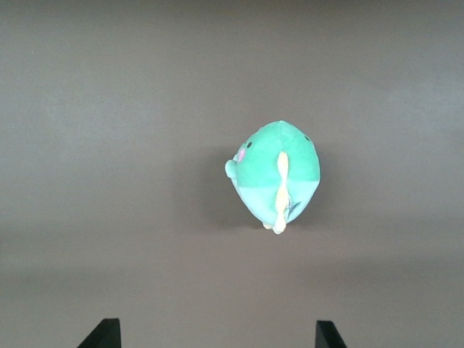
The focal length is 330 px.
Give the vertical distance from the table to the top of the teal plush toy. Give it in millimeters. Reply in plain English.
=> The top of the teal plush toy is 182 mm above the table.
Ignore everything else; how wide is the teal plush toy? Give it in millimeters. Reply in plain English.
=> The physical width of the teal plush toy comes out to 109 mm.
